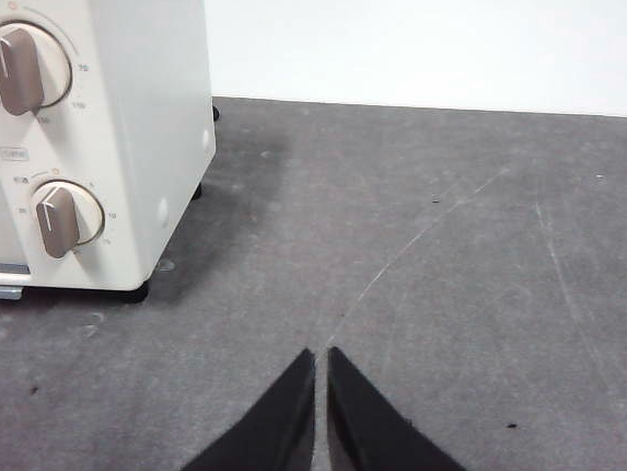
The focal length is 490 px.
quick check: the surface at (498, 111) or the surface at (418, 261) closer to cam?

The surface at (418, 261)

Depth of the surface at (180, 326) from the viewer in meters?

0.306 m

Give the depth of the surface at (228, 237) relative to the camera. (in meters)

0.397 m

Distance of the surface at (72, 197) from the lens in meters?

0.255 m

